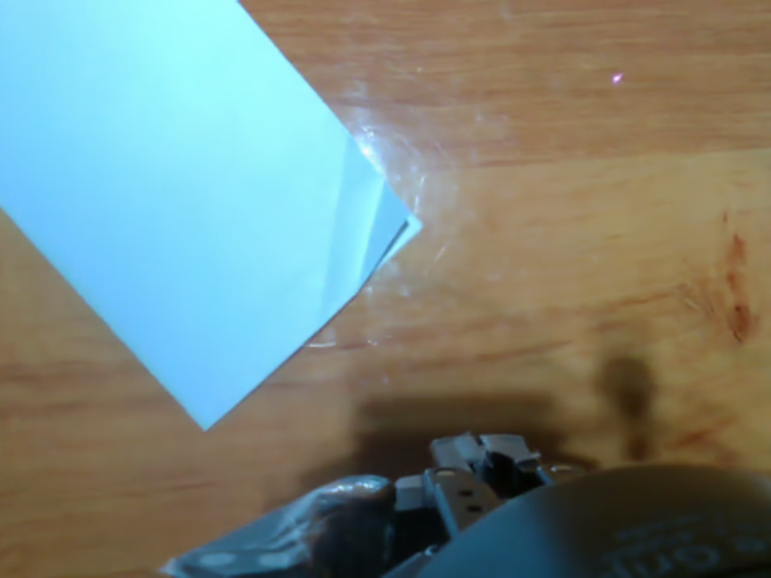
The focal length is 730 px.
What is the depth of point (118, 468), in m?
0.358
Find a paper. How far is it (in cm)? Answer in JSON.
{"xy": [126, 113], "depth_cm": 35.6}
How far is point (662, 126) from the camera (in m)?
0.353
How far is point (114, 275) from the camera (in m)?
0.357
